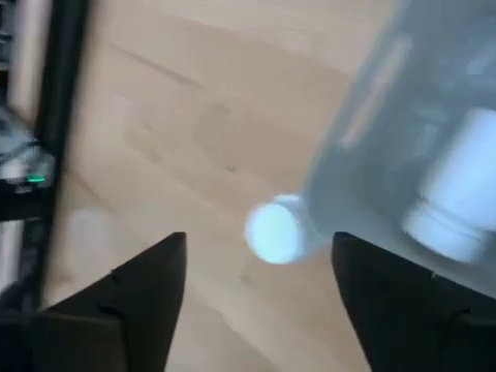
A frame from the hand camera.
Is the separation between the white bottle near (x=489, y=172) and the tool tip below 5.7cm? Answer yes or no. No.
